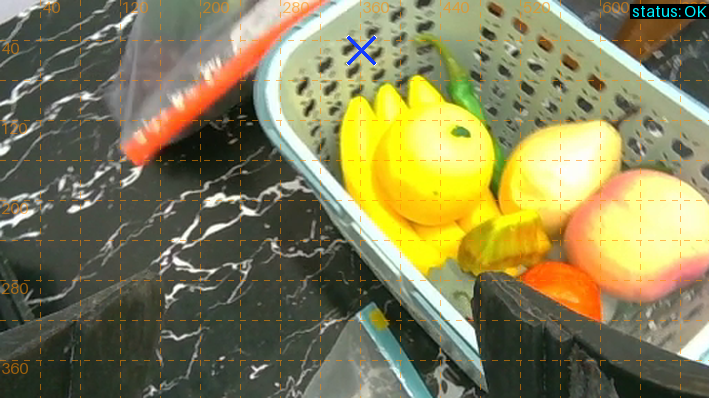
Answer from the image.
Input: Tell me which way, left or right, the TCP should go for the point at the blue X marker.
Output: right
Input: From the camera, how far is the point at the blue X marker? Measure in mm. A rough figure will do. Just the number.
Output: 382
